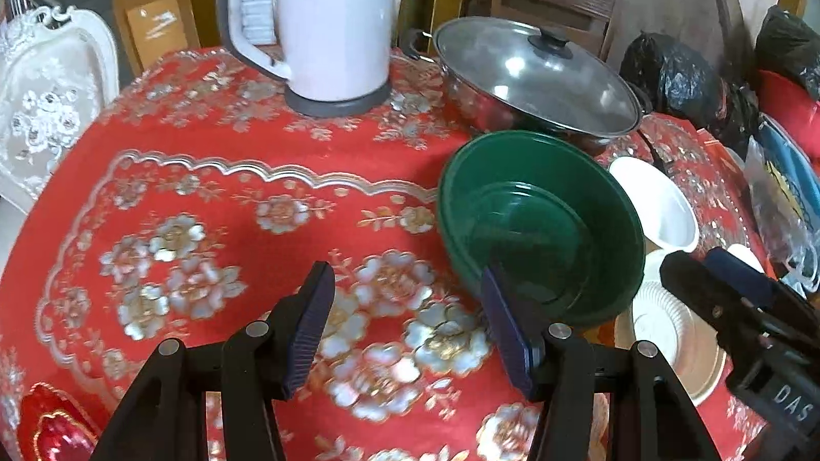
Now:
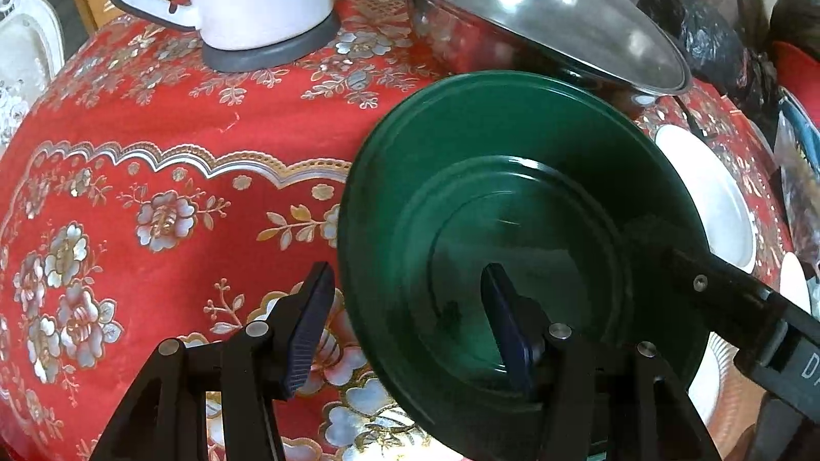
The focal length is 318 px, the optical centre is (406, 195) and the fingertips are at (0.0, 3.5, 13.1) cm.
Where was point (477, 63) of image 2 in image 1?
[490, 122]
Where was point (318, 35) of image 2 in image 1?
[378, 95]
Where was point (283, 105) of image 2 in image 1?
[361, 144]
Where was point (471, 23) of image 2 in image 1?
[485, 97]
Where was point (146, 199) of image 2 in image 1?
[262, 199]
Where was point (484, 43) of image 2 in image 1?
[495, 110]
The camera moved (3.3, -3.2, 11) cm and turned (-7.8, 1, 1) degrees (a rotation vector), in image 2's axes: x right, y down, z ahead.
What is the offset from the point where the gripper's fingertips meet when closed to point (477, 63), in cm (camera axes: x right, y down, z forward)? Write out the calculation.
Match in image 1: (490, 122)
Lens distortion: too large to triangulate
Depth ~ 18.2 cm
Right of the camera ~ 4.4 cm
Down from the camera ~ -8.2 cm
Offset = (right, down, depth) - fingertips = (4.4, -8.2, 18.2) - (0.0, 3.5, 13.1) = (4.4, -11.7, 5.1) cm
Between the fingers? no
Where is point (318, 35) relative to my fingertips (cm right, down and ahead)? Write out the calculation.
Match in image 1: (378, 95)
Lens distortion: too large to triangulate
Depth ~ 23.9 cm
Right of the camera ~ -7.5 cm
Down from the camera ~ -13.6 cm
Offset = (right, down, depth) - fingertips = (-7.5, -13.6, 23.9) - (0.0, 3.5, 13.1) = (-7.5, -17.1, 10.8) cm
Between the fingers? no
